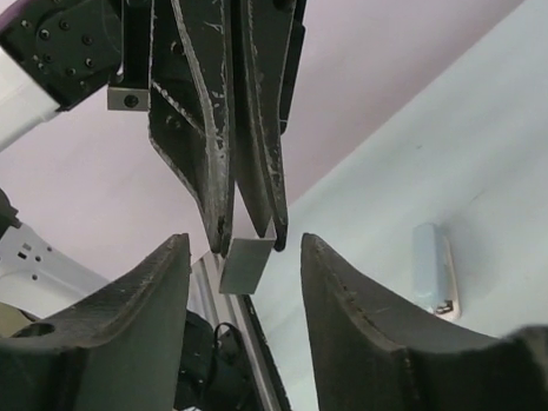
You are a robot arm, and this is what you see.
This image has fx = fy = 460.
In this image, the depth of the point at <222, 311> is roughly 706 mm.
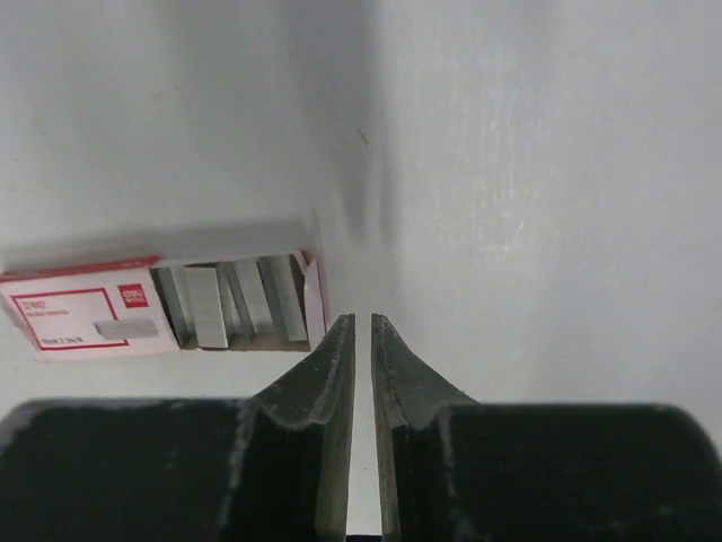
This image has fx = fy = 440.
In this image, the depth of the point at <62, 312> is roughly 168 mm.
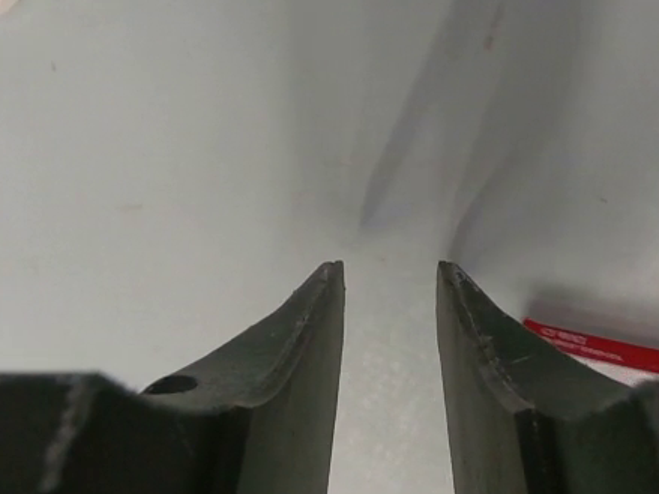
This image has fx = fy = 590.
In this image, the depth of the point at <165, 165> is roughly 171 mm.
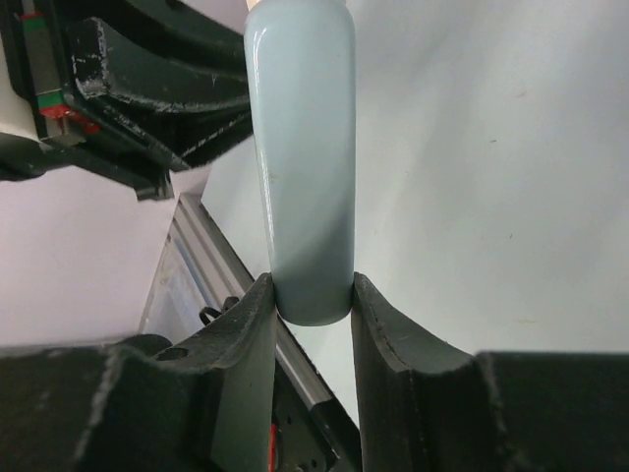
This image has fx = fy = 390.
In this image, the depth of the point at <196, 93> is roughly 156 mm.
